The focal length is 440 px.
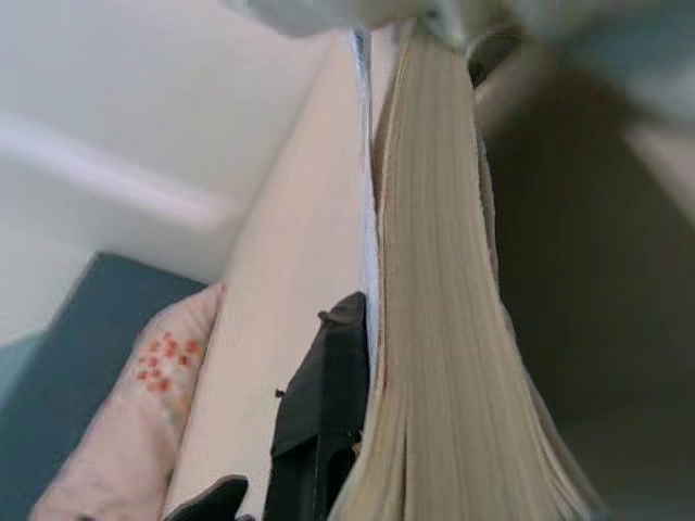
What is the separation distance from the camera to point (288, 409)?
2.79 inches

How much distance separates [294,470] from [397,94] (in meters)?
0.066

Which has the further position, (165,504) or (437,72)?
(165,504)

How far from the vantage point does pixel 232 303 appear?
2.797ft

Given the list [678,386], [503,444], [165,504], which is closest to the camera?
[503,444]

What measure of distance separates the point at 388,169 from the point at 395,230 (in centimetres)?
1.2

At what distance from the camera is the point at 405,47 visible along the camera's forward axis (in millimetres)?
87

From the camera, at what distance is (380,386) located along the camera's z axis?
6.1 cm

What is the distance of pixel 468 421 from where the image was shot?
61 mm

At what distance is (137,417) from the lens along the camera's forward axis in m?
0.843

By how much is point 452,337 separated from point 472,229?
0.019 metres

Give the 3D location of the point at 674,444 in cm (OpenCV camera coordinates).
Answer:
(8.1, 4.6, 10.9)

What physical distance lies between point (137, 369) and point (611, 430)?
3.164ft

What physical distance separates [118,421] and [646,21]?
3.186ft

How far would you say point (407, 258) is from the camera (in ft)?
0.230

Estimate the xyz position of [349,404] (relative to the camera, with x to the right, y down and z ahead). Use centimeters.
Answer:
(0.0, 2.2, 6.6)

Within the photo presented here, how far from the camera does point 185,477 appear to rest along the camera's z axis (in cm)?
66.3

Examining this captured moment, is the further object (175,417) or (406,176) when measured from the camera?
(175,417)

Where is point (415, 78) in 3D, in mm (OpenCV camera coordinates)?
(13, -34, 84)

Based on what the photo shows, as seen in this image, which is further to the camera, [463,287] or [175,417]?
[175,417]

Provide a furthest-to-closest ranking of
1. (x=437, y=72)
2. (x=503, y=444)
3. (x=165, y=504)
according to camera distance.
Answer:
(x=165, y=504) > (x=437, y=72) > (x=503, y=444)

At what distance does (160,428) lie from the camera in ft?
2.744

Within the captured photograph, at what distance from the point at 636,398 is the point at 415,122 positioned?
0.311 feet
